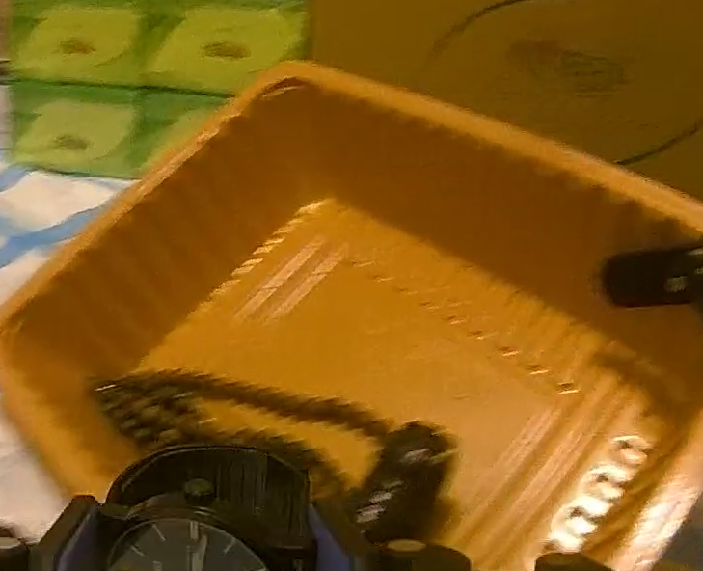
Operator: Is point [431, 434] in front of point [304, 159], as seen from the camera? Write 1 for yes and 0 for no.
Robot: 1
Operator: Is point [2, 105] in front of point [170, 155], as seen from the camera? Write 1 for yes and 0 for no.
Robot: 0
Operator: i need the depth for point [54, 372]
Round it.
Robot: approximately 30 centimeters
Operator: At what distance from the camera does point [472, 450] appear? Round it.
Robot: approximately 27 centimeters
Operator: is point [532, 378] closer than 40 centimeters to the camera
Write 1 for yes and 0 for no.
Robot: 1
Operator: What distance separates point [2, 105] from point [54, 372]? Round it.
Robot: approximately 42 centimeters
